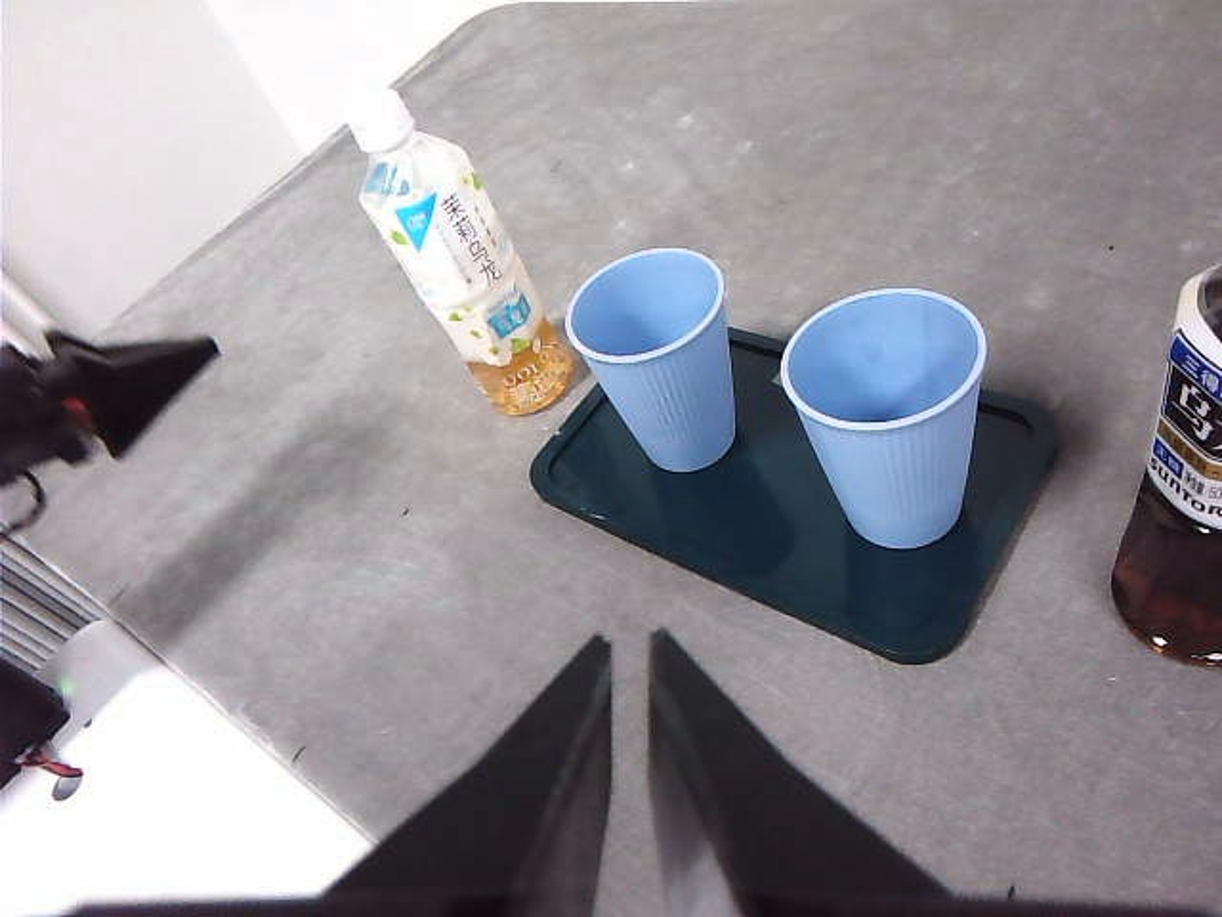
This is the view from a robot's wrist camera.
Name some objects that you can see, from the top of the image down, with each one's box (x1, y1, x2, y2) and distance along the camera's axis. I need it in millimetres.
clear bottle with label: [349, 90, 575, 415]; 428 mm
blue plastic cup: [565, 248, 735, 472]; 473 mm
clear bottle with label: [1111, 266, 1222, 665]; 320 mm
blue plastic cup: [781, 288, 987, 548]; 414 mm
black tray: [531, 329, 1056, 663]; 453 mm

